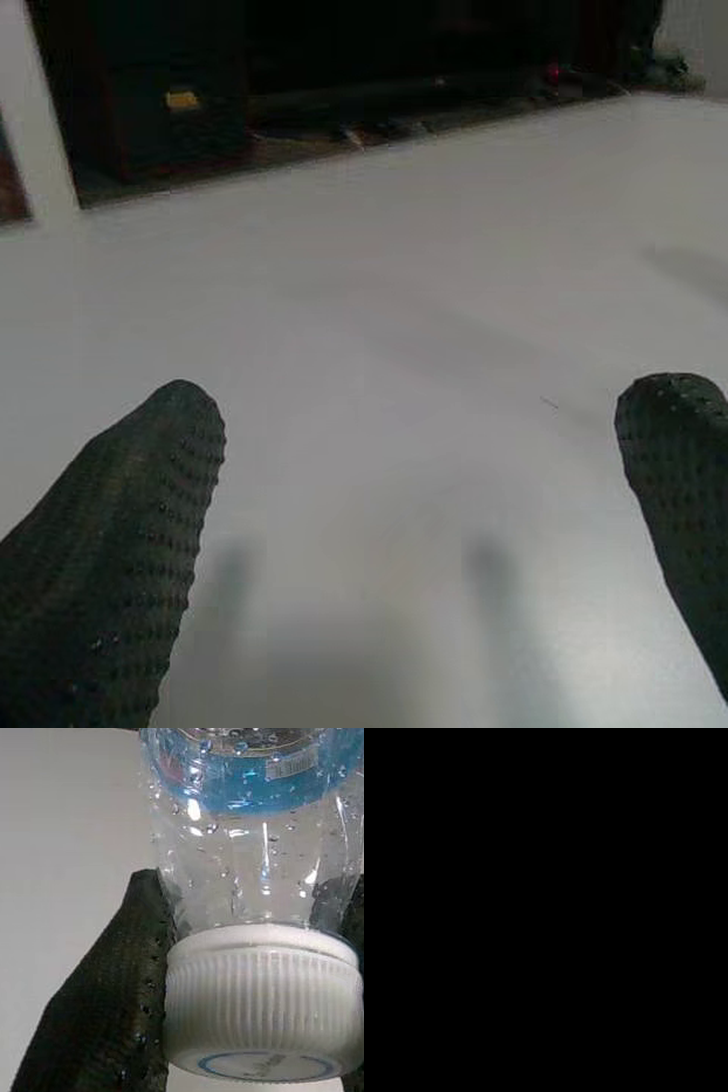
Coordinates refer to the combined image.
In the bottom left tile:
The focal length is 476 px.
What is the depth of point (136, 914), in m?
0.079
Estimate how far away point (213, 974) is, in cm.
6.6
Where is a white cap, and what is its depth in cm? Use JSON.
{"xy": [264, 1005], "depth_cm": 6.3}
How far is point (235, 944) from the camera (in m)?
0.067
